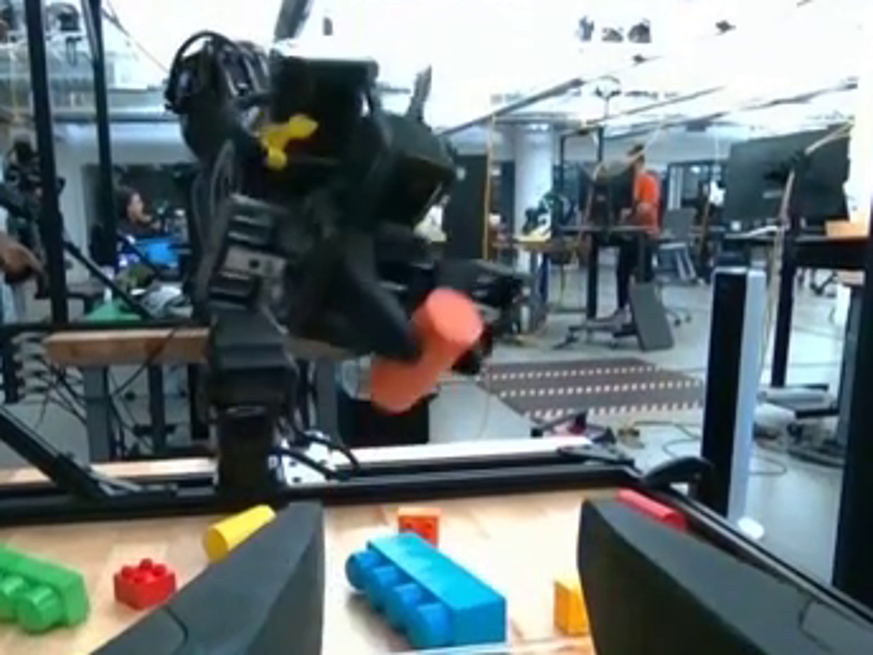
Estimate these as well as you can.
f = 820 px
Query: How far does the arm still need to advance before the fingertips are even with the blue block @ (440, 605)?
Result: 34.1 cm from the fingertips.
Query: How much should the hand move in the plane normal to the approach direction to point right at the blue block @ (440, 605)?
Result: Move 3.0 cm right and 23.6 cm down.
